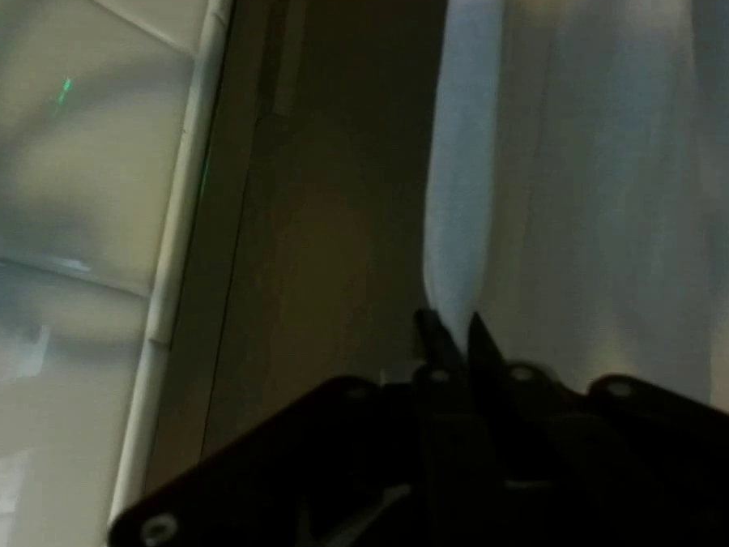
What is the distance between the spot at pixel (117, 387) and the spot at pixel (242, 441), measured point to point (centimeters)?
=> 13.7 centimeters
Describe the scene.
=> A dark gripper reaches up from the bottom of a dimly lit view and pinches the edge of a pale, hanging cloth. Shiny pale tiles with a raised edge run down the left side, and a dark brownish surface lies between them and the cloth.
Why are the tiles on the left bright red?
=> The tiles on the left aren't red; they are a pale, whitish colour.
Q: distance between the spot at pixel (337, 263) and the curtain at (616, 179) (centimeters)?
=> 19.3 centimeters
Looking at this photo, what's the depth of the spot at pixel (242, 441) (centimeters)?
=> 10.5 centimeters
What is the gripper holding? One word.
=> Fabric
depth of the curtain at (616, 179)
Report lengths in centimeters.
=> 29.8 centimeters
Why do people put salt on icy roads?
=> To melt the ice
